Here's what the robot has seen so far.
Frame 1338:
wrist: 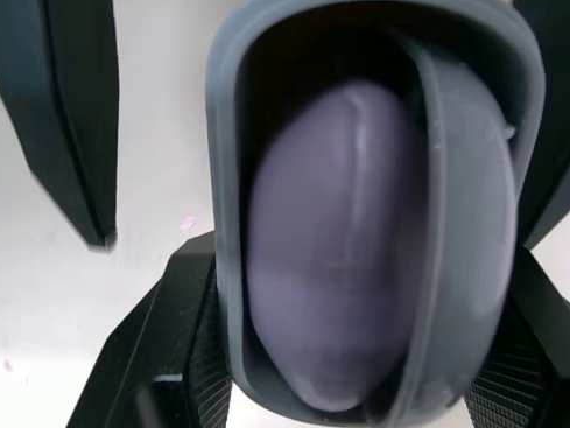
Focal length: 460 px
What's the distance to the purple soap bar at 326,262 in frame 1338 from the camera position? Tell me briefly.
Looks like 0.055 m.
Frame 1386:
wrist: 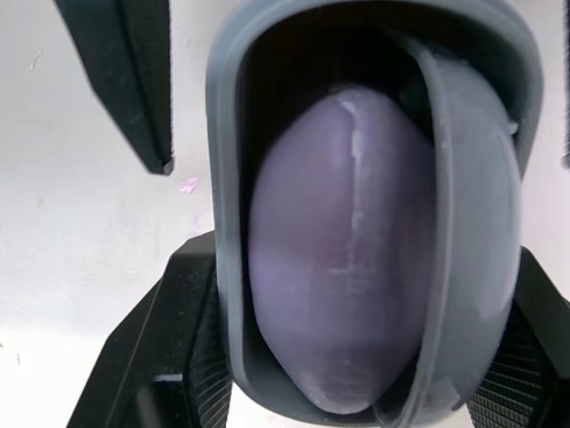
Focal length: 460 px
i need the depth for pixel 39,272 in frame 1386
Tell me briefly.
0.144 m.
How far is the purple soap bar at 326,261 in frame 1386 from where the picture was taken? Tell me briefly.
0.054 m.
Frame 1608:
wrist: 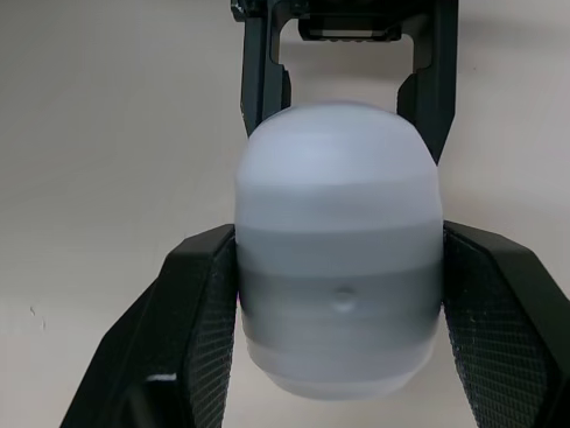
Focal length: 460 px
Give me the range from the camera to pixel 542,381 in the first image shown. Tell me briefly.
Estimated at 0.058 m.
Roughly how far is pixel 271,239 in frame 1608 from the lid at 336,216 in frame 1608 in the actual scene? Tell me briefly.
Just about 0.013 m.
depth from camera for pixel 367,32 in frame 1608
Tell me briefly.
Its depth is about 0.164 m.
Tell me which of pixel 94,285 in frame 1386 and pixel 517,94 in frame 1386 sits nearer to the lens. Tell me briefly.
Pixel 517,94 in frame 1386 is the nearer one.
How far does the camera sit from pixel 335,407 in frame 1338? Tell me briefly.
About 0.065 m.
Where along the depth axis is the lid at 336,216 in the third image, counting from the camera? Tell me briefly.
I'd say 0.078 m.
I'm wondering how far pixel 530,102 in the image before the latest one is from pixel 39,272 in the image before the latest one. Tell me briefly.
approx 0.142 m
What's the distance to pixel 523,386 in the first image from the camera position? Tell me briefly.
I'd say 0.061 m.
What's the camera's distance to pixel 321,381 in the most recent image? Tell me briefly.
About 0.085 m from the camera.
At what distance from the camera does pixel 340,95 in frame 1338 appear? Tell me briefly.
The camera is 0.054 m from pixel 340,95 in frame 1338.
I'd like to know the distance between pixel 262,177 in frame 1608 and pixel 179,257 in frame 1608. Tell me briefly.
Best guess: 0.021 m.
